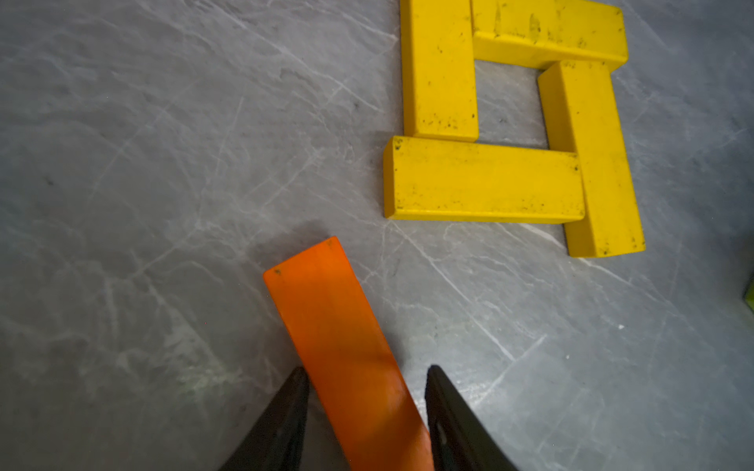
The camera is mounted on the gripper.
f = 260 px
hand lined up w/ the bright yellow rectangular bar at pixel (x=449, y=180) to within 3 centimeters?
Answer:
no
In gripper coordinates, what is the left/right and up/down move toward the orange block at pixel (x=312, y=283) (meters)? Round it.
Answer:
0.02 left; 0.03 up
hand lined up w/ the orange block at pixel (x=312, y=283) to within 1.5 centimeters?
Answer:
no
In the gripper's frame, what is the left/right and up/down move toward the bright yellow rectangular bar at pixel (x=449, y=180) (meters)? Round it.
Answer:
0.03 right; 0.06 up
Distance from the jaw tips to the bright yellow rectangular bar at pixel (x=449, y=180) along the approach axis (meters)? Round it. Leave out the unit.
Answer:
0.04
